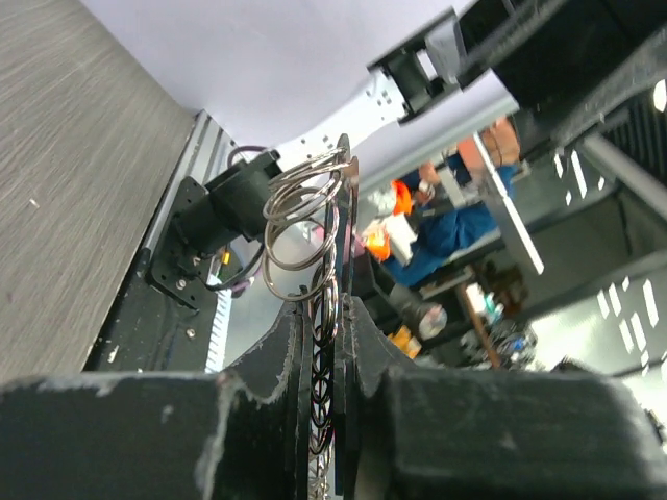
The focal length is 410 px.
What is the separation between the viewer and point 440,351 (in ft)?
12.587

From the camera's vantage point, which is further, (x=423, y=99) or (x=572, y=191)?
(x=572, y=191)

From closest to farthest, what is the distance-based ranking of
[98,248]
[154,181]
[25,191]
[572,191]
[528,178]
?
[25,191], [98,248], [154,181], [572,191], [528,178]

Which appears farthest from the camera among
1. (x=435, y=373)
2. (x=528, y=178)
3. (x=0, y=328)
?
(x=528, y=178)

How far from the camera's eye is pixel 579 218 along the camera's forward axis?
4.468 metres

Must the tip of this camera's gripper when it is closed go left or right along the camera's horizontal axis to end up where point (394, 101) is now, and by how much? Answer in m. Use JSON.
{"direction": "right", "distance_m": 0.077}

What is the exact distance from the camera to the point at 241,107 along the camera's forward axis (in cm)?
70.1

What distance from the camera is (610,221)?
4.284m

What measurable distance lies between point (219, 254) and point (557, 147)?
0.458 m

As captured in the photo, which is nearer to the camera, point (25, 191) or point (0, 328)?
point (0, 328)

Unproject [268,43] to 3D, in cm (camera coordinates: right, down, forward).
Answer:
(-10.4, -32.8, 63.7)

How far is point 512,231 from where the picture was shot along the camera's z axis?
97.0 centimetres

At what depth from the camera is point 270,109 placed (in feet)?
2.325

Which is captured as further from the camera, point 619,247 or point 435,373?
point 619,247

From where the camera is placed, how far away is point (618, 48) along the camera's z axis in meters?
0.180

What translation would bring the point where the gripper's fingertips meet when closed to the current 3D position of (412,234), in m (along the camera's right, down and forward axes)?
(0.281, -0.080, 1.312)

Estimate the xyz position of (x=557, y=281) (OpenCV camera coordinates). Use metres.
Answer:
(2.331, 0.310, 4.256)

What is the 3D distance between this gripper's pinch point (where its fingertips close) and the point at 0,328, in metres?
0.259

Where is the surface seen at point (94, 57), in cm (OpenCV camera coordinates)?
(-30.2, -24.5, 51.0)

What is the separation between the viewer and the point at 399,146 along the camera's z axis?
769mm

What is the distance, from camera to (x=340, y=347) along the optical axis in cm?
9.2

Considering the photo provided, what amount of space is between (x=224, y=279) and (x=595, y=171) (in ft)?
17.108

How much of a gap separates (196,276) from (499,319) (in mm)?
2879

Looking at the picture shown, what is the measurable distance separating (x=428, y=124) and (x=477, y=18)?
56.3 cm

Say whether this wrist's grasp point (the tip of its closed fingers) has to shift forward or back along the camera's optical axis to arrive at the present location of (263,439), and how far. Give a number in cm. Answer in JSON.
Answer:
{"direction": "back", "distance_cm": 10.5}

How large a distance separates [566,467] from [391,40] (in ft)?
2.390

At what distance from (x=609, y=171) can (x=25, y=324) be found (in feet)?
17.173
